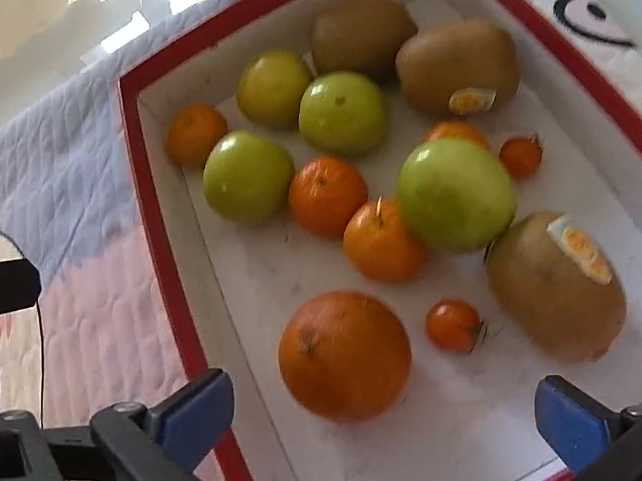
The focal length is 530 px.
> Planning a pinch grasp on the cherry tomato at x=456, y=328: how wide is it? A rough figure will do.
28 mm
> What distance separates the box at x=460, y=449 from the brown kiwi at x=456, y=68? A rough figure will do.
187 mm
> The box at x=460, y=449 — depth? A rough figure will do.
230 mm
